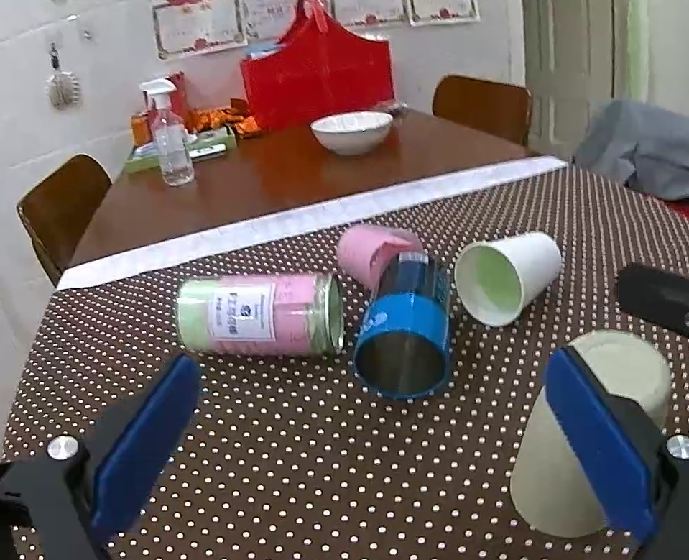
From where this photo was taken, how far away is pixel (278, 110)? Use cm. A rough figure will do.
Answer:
114
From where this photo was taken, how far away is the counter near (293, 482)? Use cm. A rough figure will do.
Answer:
27
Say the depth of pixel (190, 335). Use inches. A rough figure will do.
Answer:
14
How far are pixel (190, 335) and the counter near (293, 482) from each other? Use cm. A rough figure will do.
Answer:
16
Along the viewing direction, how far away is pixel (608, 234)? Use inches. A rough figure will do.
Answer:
19
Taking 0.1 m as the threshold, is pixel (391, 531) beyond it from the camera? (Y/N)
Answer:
Y
